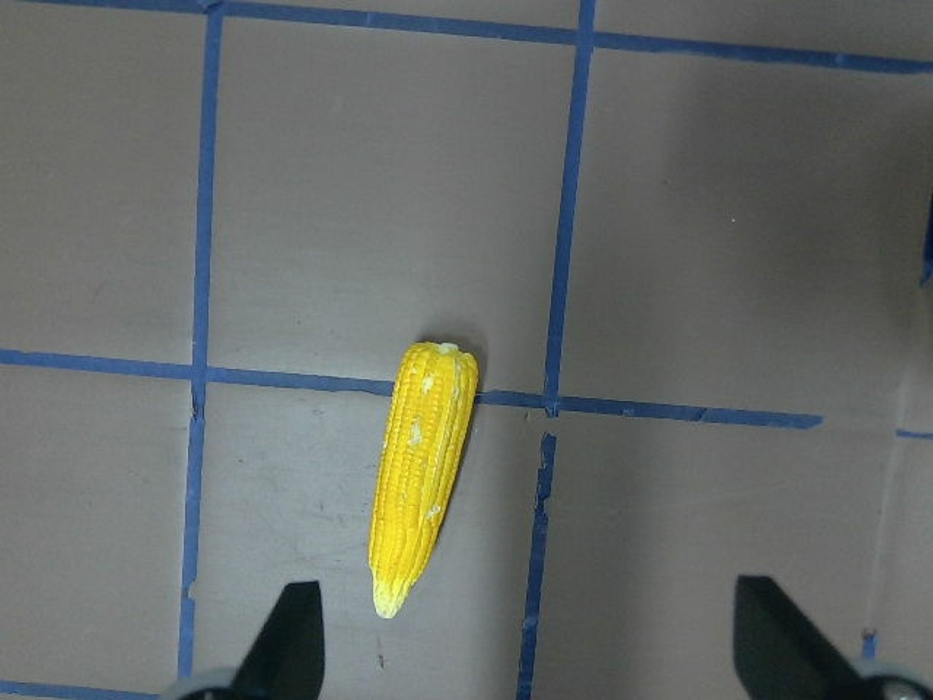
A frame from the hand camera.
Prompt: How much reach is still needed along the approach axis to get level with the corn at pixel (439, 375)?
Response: ~25.4 centimeters

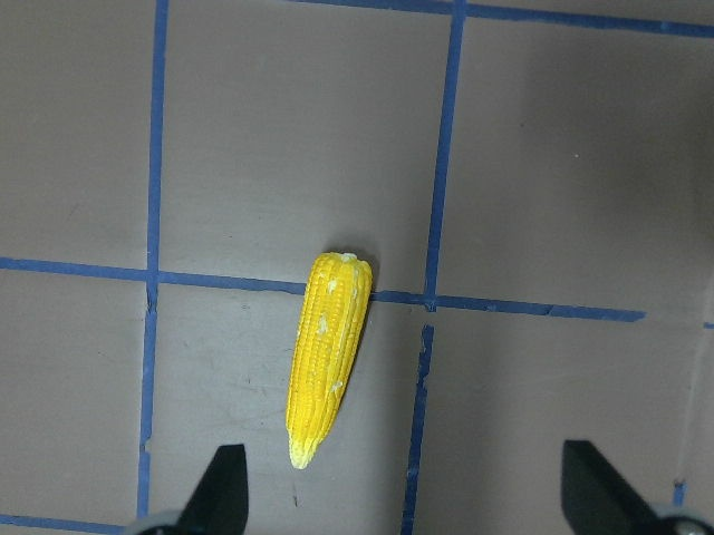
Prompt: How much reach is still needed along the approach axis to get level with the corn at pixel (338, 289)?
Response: ~23.9 centimeters

